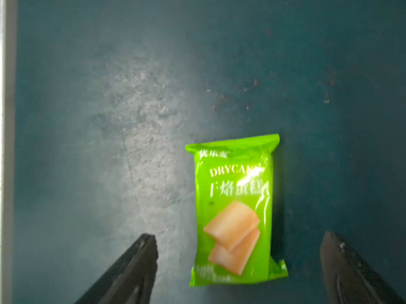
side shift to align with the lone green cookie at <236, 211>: right by 2 mm
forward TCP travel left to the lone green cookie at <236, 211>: 24 mm
